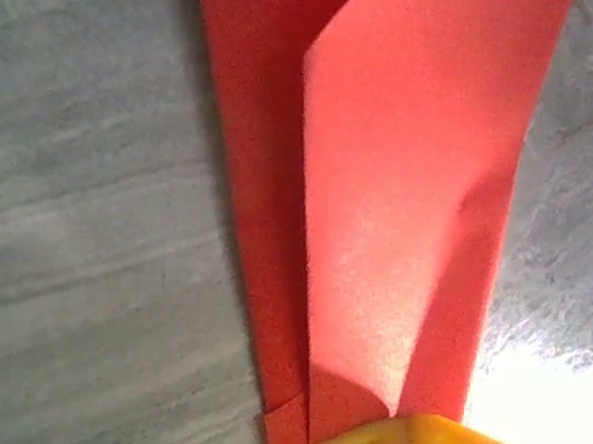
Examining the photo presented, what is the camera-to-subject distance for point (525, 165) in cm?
9.7

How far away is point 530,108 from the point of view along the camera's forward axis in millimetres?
91

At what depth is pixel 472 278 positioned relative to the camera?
0.302ft

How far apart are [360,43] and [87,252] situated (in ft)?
0.11

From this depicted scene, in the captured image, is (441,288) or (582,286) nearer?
(441,288)

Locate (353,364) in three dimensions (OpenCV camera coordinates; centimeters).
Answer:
(0.7, 1.8, 8.1)

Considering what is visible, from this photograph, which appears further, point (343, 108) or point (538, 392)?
point (538, 392)

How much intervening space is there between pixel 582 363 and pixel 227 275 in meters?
0.09

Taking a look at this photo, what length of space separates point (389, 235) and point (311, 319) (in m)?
0.01

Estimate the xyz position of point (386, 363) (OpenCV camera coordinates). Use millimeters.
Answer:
(12, 19, 85)

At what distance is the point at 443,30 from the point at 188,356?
46 mm

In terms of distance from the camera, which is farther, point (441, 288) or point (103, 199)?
point (441, 288)

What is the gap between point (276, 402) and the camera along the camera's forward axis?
0.08 m

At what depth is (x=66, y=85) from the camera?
54 mm

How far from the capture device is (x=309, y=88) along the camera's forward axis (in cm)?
6.3

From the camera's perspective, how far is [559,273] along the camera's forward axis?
0.11m

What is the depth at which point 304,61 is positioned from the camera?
62 millimetres
